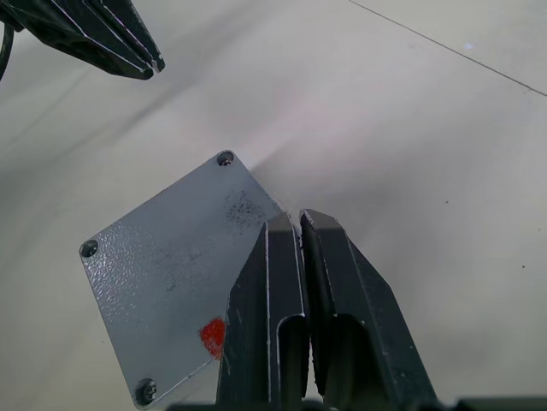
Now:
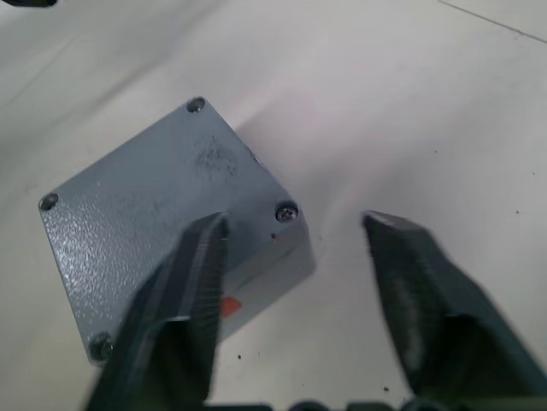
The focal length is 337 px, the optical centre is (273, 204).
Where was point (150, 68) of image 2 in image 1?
[174, 100]
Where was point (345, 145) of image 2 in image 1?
[357, 190]
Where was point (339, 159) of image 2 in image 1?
[351, 204]
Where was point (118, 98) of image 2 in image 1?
[143, 127]
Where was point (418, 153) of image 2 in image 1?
[426, 203]
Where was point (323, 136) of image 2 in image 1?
[337, 180]
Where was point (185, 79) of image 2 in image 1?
[207, 112]
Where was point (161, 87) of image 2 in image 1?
[184, 119]
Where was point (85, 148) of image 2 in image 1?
[111, 175]
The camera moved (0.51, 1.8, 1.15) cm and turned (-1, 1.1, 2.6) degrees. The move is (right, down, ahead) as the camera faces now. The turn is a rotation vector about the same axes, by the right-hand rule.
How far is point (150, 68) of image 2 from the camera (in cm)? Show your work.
Same point in image 1: (174, 100)
Lens distortion: small
Without the rotation = (174, 100) rotated by (1, -1.1, -2.6) degrees = (162, 98)
Parallax in y = 98 - 68 = 30 px
Pixels from centre = 98 - 204 = -106 px
Depth = (focal length * move down - pixels from centre * move ahead) / parallax = (337 * 1.8 - (-106) * 1.15) / 30 = (606.6 - (-121.9)) / 30 = 728.5 / 30 = 24.3 cm
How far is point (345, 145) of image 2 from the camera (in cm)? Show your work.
Same point in image 1: (357, 190)
Lens distortion: small
Without the rotation = (357, 190) rotated by (1, -1.1, -2.6) degrees = (349, 181)
Parallax in y = 181 - 145 = 36 px
Pixels from centre = 181 - 204 = -23 px
Depth = (focal length * move down - pixels from centre * move ahead) / parallax = (337 * 1.8 - (-23) * 1.15) / 36 = (606.6 - (-26.45)) / 36 = 633.05 / 36 = 17.6 cm
